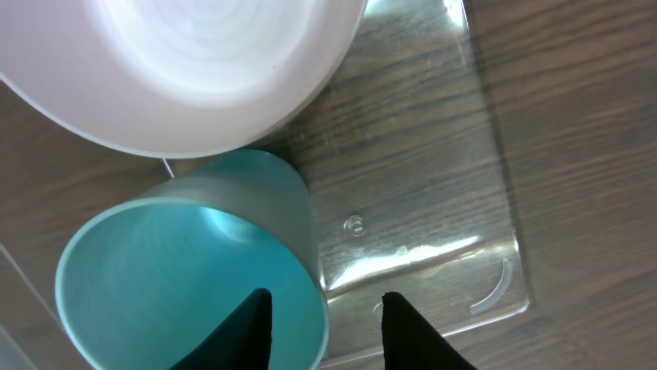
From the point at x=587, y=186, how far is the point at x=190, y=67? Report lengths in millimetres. Approx. 202 millimetres
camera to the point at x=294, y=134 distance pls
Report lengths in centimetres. Approx. 16.6 centimetres
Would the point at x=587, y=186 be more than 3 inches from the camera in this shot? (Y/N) Y
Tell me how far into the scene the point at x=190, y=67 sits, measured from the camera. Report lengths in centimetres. Approx. 13.5 centimetres
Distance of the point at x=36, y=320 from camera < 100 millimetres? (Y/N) N
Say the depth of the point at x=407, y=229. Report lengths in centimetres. Approx. 18.2 centimetres
